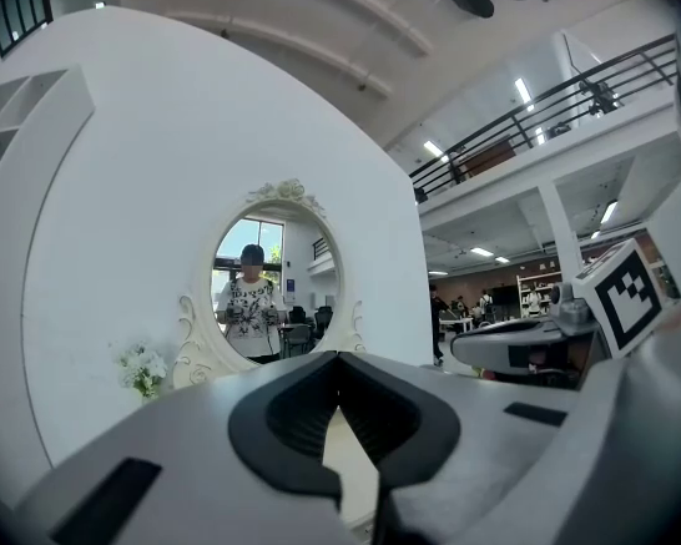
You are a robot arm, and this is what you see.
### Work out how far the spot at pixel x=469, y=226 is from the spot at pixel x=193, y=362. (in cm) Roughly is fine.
Just about 418cm.

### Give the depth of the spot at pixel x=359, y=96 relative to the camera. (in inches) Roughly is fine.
130in.

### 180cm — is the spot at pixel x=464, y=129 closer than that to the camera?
no

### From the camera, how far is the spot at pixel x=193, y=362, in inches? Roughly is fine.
16in or so.

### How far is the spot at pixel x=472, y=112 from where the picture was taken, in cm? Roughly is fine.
Roughly 319cm from the viewpoint.

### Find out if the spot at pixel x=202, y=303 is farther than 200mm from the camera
yes

